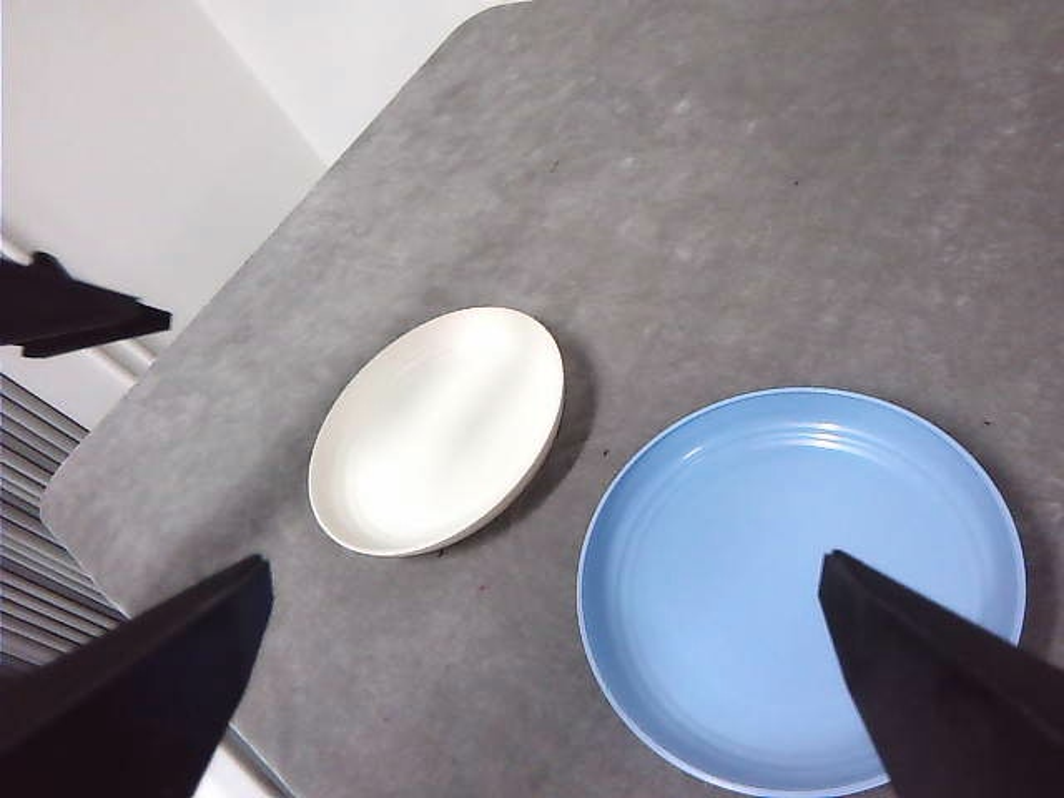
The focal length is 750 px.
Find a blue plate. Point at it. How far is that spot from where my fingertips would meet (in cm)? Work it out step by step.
Where the fingertips would meet: pixel (551, 576), depth ≈ 12.3 cm
Blue plate: pixel (798, 582), depth ≈ 36.2 cm
Forward = object depth − fingertip depth = 36.2 − 12.3 = 23.9 cm
Right of the fingertips ≈ 12.1 cm
Down from the fingertips ≈ 6.0 cm
Distance = √(forward² + right² + down²) = √(23.9² + 12.1² + 6.0²) = 27.5 cm
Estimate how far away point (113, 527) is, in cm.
63.7
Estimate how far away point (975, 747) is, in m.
0.085
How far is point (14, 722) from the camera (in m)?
0.075
